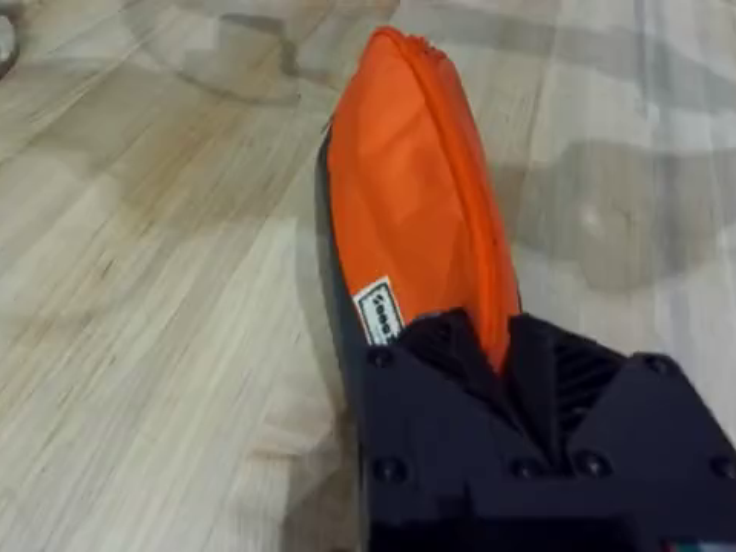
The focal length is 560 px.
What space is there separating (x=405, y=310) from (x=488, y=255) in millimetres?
41

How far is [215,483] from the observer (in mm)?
219

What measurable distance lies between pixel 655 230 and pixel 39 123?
1.275ft

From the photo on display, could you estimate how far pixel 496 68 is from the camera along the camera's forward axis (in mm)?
459

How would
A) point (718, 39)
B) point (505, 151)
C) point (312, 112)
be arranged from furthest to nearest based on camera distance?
1. point (718, 39)
2. point (505, 151)
3. point (312, 112)

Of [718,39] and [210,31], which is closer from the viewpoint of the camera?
[210,31]

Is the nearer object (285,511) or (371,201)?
(285,511)

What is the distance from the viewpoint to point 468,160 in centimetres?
22.2

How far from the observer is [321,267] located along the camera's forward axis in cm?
29.6

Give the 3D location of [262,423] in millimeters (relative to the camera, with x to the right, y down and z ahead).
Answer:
(-45, 64, 238)

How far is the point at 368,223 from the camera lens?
248mm

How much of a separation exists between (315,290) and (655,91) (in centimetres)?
38.7

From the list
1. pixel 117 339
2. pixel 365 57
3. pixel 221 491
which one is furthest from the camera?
pixel 365 57

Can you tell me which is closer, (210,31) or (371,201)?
(371,201)

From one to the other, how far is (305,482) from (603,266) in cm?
22.7

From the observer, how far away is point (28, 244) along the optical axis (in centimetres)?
26.3

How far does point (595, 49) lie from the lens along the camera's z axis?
1.704 feet

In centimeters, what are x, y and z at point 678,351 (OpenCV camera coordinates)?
(17.5, 4.3, 32.1)

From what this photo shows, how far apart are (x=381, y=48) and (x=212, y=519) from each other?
0.735 feet

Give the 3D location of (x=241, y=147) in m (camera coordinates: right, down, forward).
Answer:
(-0.077, -0.077, 0.336)

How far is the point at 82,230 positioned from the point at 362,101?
0.153 meters

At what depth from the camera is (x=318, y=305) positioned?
28.1cm

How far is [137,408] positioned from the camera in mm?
229
